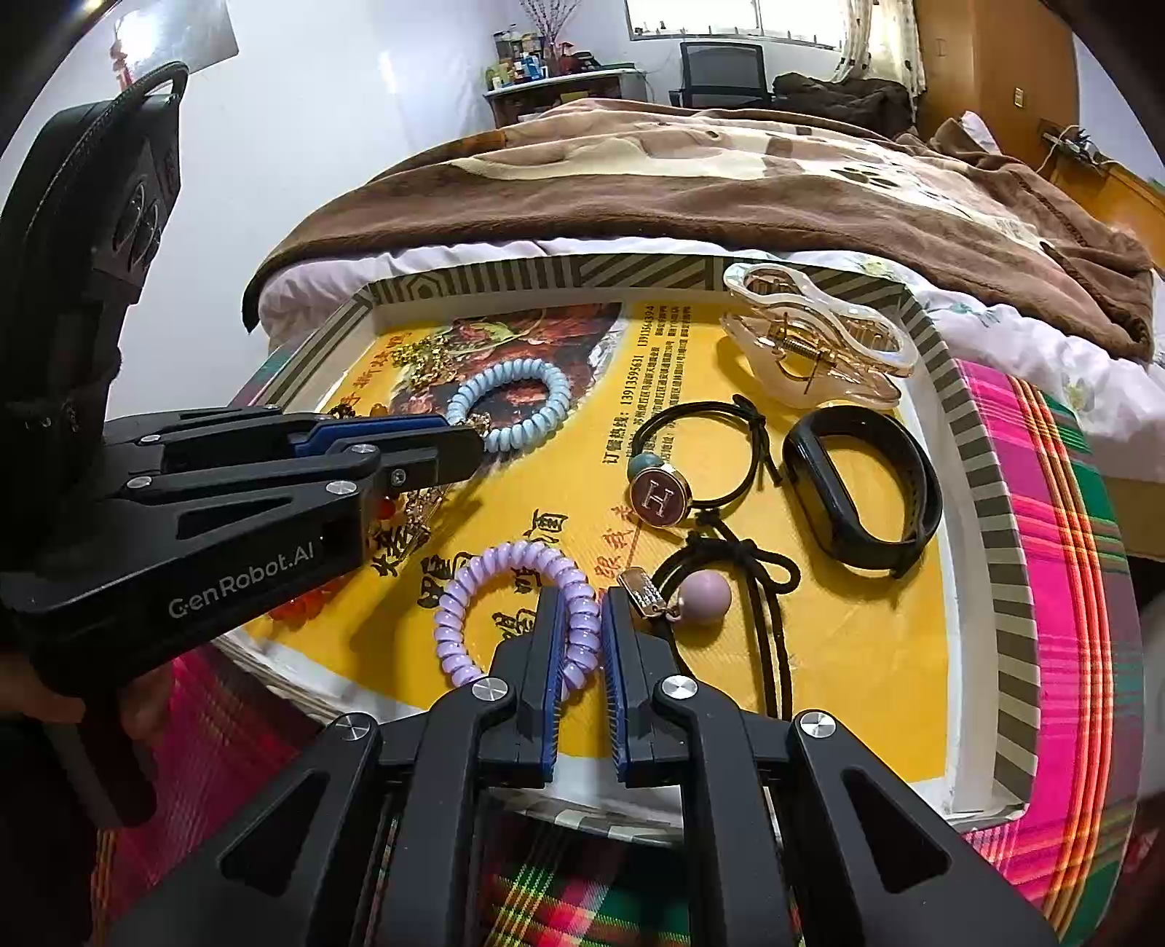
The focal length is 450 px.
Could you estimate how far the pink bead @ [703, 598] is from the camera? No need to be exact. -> 5 inches
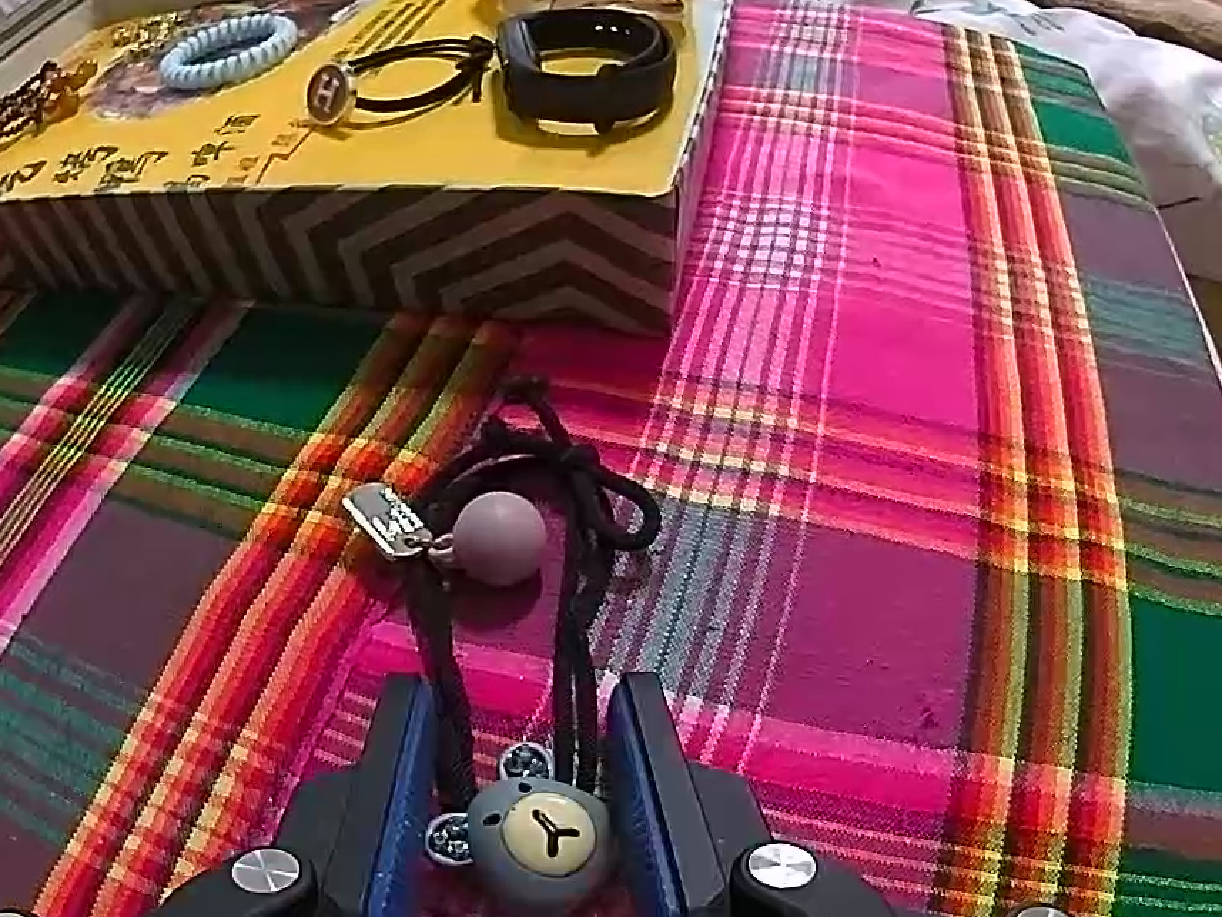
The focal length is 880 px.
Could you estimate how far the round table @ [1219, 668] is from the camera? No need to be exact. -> 5 inches
